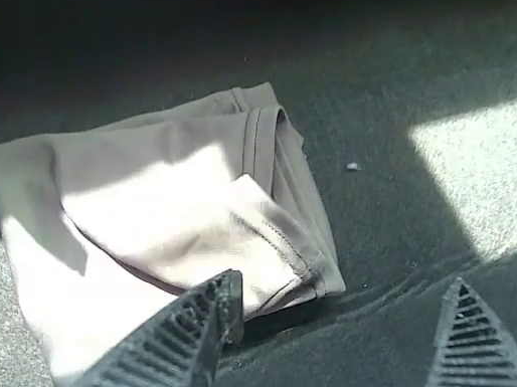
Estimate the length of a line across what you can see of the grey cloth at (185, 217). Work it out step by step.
Real span: about 18.2 cm
Edges: (13, 271), (312, 178)
Span in pixels = sqrt((312 - 13)^2 + (271 - 178)^2) = 313 px
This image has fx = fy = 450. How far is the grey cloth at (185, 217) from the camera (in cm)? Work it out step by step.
Depth = focal length * real span / span in pixels = 450 * 18.2 / 313 = 26.2 cm
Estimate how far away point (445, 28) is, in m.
0.351
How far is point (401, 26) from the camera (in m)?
0.346
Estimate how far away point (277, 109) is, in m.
0.278
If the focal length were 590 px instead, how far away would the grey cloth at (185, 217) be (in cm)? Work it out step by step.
Depth = focal length * real span / span in pixels = 590 * 18.2 / 313 = 34.3 cm
